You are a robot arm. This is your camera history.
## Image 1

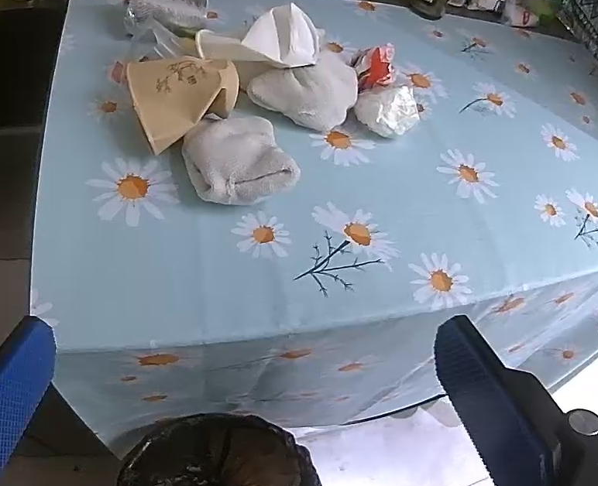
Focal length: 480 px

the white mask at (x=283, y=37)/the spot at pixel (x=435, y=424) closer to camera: The white mask at (x=283, y=37).
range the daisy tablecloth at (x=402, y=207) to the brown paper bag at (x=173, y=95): 207 mm.
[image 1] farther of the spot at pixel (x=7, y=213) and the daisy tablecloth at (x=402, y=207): The spot at pixel (x=7, y=213).
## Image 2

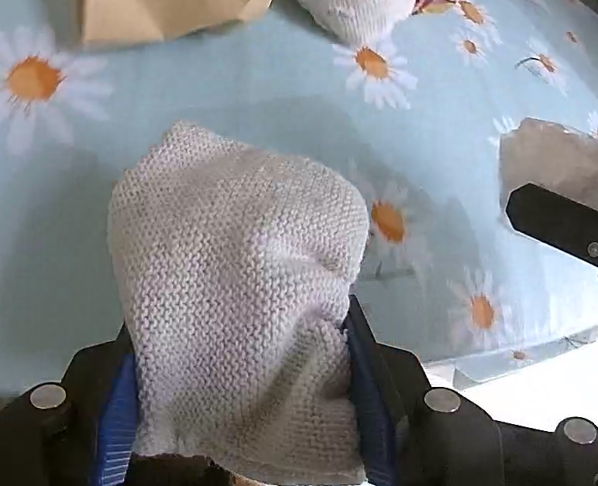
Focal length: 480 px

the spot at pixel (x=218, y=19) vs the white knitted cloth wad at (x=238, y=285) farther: The spot at pixel (x=218, y=19).
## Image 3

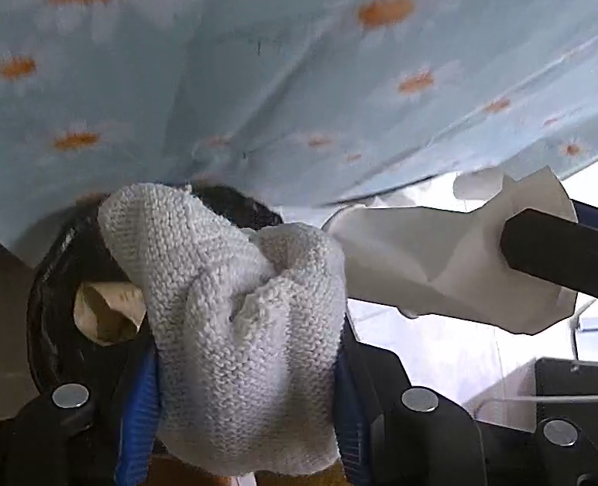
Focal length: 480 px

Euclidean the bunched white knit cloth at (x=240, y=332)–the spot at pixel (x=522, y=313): 99 mm.
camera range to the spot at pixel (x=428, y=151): 447 mm.
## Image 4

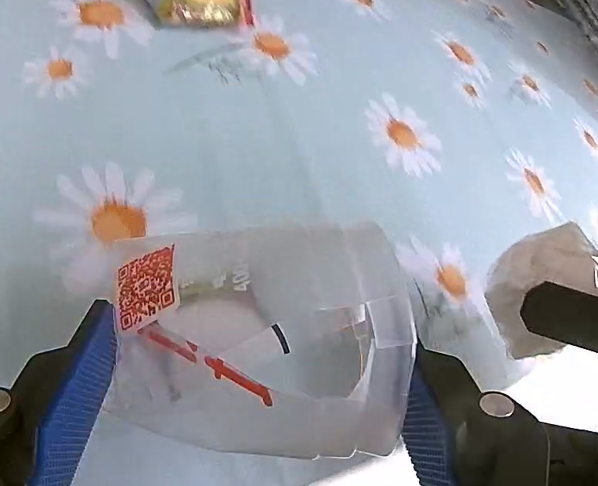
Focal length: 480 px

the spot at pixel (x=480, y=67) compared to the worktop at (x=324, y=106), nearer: The worktop at (x=324, y=106).
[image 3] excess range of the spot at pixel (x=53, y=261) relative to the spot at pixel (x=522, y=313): 195 mm.
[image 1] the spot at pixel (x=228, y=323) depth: 305 mm.
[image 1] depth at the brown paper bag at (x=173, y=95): 334 mm.
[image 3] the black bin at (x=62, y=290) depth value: 364 mm.
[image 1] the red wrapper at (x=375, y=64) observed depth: 418 mm.
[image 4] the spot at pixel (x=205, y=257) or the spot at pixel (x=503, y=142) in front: The spot at pixel (x=205, y=257).
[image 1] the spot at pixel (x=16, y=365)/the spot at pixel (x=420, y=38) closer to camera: The spot at pixel (x=16, y=365).
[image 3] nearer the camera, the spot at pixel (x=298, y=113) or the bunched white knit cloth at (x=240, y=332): The bunched white knit cloth at (x=240, y=332).
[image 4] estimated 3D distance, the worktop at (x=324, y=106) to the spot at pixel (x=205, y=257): 175 mm.
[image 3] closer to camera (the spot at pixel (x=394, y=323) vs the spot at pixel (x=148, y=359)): The spot at pixel (x=148, y=359).
